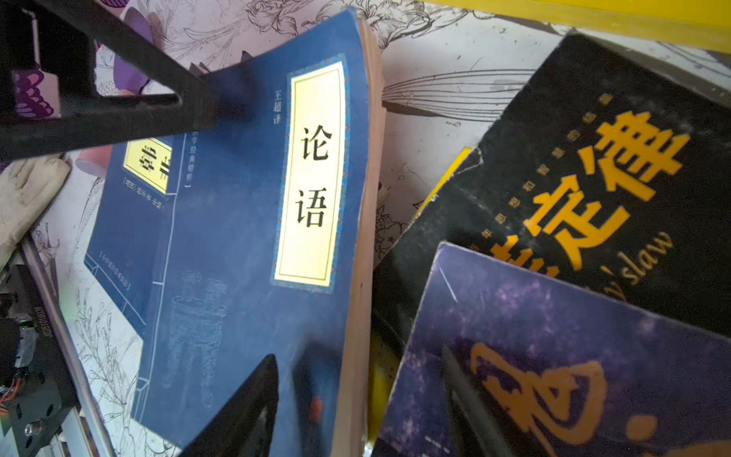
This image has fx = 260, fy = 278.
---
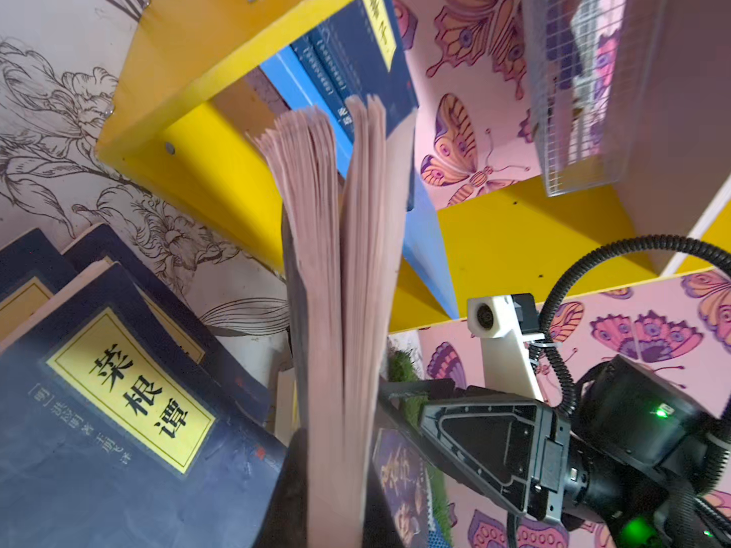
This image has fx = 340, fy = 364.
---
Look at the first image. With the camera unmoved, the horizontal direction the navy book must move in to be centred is right.
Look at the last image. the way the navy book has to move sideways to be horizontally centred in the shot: right.
